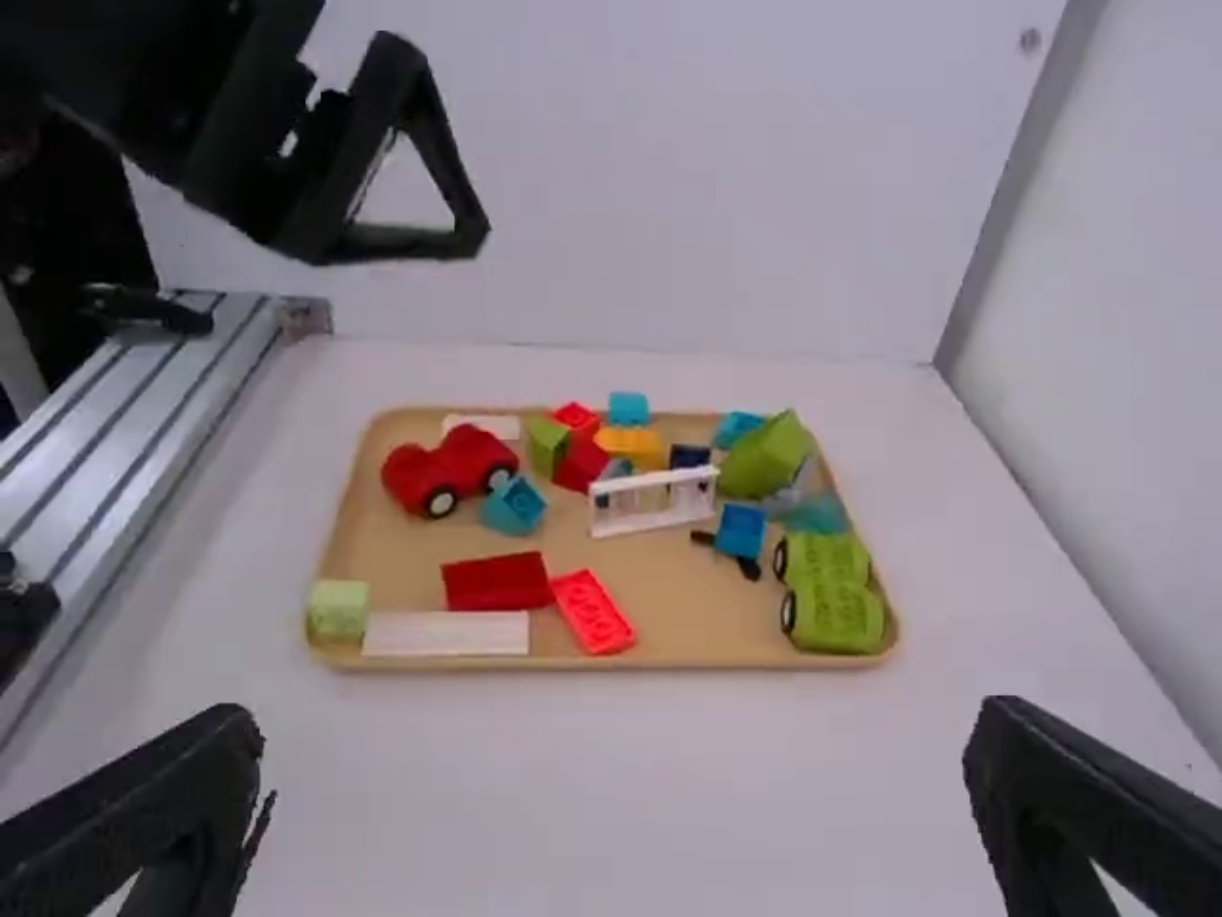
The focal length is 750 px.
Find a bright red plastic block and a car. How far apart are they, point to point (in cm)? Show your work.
Bright red plastic block: pixel (604, 631), depth: about 46.4 cm
Car: pixel (472, 463), depth: about 55.6 cm
Difference across the image: about 14.4 cm
Depth difference = 55.6 - 46.4 = 9.2 cm
Total distance = sqrt(difference across the image^2 + depth difference^2) = sqrt(14.4^2 + 9.2^2) = 17.1 cm
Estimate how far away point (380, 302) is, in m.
0.737
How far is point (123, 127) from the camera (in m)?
0.198
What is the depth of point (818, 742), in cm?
42.9
